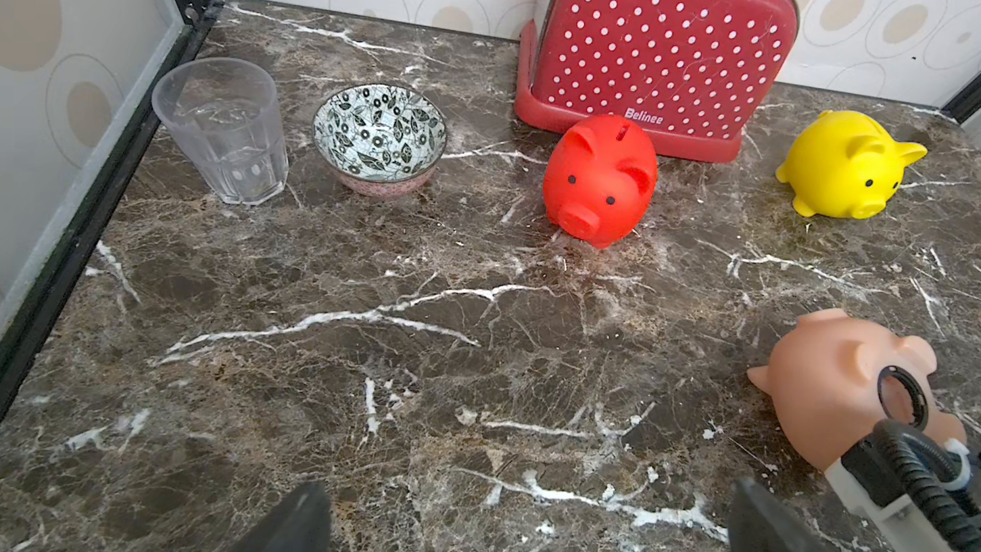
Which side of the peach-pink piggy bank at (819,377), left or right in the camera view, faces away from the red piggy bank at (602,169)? right
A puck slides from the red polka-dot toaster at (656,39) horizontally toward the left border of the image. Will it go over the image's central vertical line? yes
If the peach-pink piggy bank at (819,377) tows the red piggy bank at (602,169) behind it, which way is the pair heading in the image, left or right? right
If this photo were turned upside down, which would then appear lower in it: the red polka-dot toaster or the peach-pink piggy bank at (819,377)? the red polka-dot toaster
